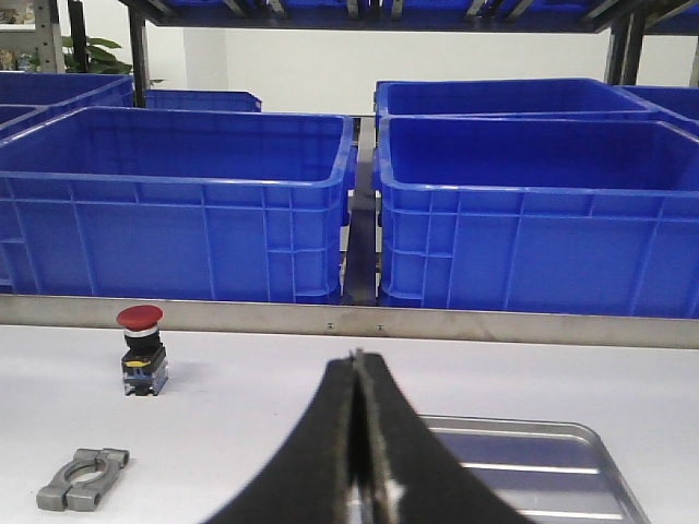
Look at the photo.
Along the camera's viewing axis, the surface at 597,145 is 80.1 cm out.
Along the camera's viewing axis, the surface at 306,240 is 57.3 cm out.
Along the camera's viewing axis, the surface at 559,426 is 43.8 cm out.
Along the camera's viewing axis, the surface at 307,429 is 8.4 cm out.
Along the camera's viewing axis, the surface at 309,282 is 59.6 cm out.
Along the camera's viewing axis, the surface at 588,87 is 104.2 cm out.
